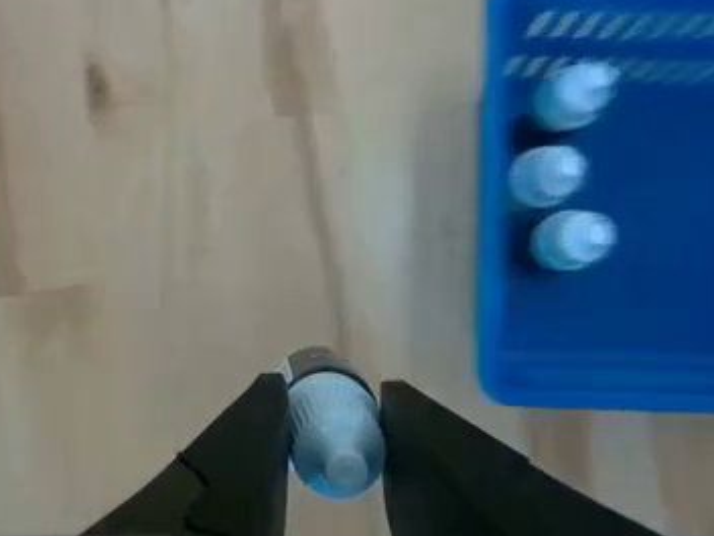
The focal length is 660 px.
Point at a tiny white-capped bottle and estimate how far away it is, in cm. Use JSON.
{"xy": [548, 171], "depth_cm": 18.2}
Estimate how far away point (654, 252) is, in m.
0.22
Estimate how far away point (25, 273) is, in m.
0.23
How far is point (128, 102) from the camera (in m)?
0.23
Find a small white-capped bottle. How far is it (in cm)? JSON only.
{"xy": [577, 234], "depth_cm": 18.1}
